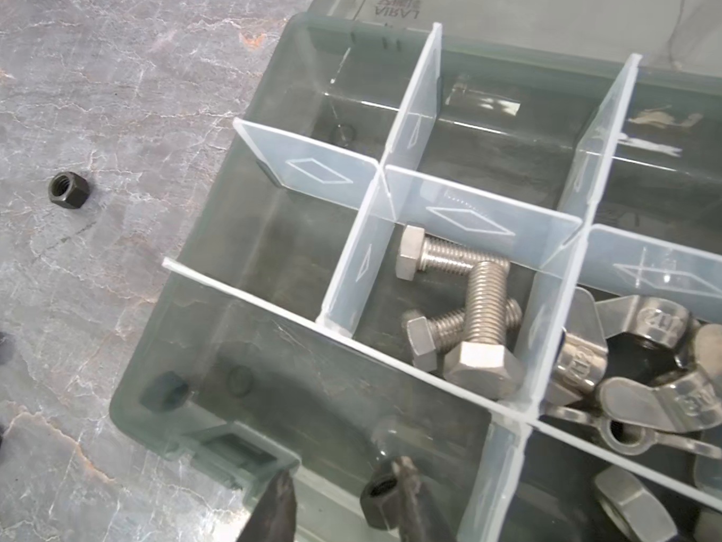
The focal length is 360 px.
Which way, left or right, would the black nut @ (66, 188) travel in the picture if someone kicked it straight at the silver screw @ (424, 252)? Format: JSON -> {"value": "right"}
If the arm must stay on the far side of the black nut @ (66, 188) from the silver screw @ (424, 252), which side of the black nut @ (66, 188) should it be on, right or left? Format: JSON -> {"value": "left"}
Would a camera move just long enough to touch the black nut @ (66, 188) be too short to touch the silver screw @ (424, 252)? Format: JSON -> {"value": "no"}
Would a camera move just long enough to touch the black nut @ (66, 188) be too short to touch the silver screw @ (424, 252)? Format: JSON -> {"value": "no"}
